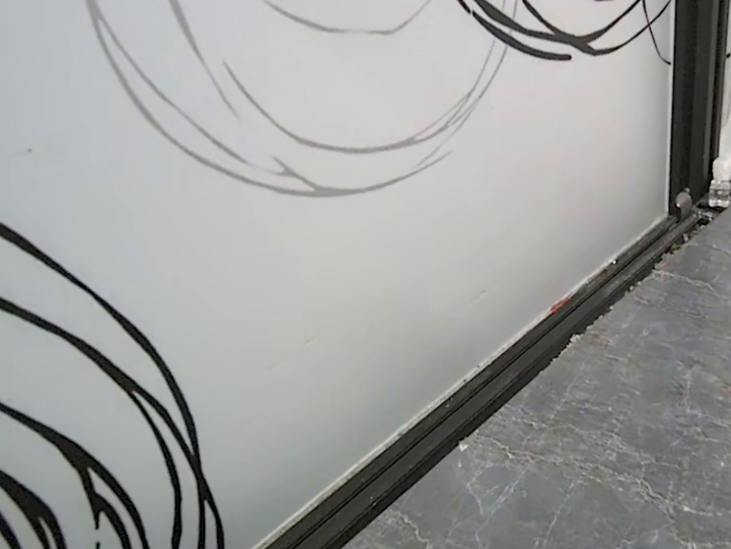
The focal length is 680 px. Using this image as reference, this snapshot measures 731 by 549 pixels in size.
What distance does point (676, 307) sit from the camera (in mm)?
341

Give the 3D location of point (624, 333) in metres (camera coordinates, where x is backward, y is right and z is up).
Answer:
(-0.332, 0.132, -0.028)

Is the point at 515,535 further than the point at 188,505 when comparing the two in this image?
No

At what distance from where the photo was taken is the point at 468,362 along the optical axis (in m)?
0.404

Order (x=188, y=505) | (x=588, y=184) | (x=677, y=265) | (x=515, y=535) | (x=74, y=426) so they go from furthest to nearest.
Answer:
(x=588, y=184)
(x=677, y=265)
(x=188, y=505)
(x=74, y=426)
(x=515, y=535)

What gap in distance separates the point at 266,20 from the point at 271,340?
0.399 feet

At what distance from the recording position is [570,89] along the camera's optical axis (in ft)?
1.314

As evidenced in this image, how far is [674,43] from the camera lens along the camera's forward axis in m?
0.455

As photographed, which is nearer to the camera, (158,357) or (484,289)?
(158,357)

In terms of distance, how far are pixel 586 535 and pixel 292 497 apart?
155 millimetres

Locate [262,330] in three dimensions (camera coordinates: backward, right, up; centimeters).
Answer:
(-31.8, -3.9, -2.3)

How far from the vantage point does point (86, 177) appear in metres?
0.265

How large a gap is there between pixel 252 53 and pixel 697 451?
228 mm

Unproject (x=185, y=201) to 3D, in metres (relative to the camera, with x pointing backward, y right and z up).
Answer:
(-0.285, -0.060, 0.024)

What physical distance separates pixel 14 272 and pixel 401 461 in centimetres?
16.7

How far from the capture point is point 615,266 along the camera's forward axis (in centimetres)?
46.7

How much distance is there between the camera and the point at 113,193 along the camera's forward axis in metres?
0.270

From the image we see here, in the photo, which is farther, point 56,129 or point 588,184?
point 588,184

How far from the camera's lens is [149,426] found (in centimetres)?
30.0

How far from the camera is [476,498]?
271mm

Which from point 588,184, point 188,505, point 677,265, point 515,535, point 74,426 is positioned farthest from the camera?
point 588,184

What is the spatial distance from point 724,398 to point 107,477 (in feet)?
0.827

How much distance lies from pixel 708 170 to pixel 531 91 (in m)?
0.198
